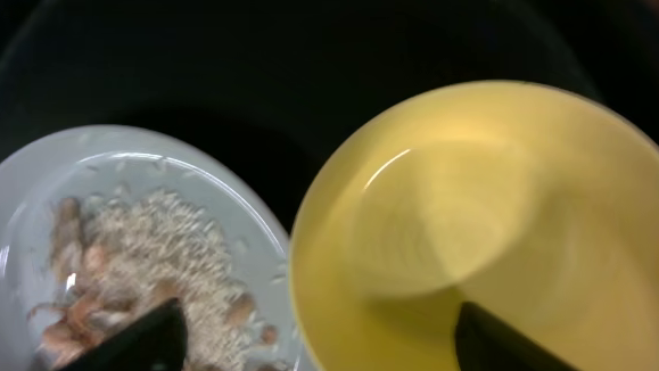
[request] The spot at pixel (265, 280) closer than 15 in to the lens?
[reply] Yes.
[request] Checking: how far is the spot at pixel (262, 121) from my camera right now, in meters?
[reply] 0.17 m.
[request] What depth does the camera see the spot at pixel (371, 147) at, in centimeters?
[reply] 15 cm.
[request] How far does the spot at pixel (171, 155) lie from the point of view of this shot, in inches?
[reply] 6 in.
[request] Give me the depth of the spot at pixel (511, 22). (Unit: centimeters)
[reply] 15 cm.
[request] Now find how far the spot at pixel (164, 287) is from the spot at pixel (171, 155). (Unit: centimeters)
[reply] 6 cm.
